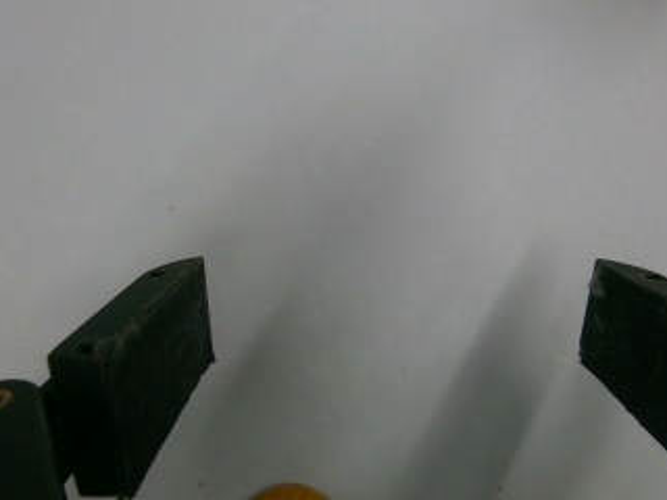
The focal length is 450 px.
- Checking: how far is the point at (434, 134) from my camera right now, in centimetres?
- It's about 14.0cm away.
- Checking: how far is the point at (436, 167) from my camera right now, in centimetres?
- It's about 13.6cm away.
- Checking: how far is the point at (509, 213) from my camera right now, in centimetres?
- It's about 13.1cm away.
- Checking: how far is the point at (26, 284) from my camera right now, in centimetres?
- It's about 12.5cm away.
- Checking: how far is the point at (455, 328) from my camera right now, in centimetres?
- It's about 12.1cm away.
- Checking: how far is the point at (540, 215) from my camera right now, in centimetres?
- It's about 13.1cm away.
